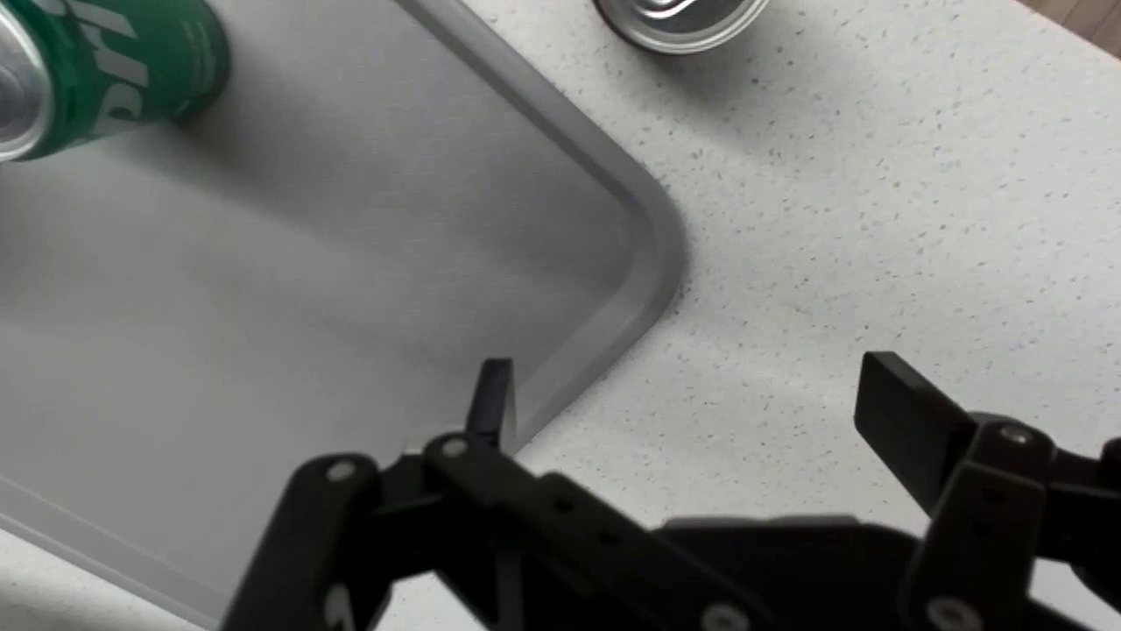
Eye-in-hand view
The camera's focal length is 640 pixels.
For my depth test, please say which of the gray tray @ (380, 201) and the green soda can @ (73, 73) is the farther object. The gray tray.
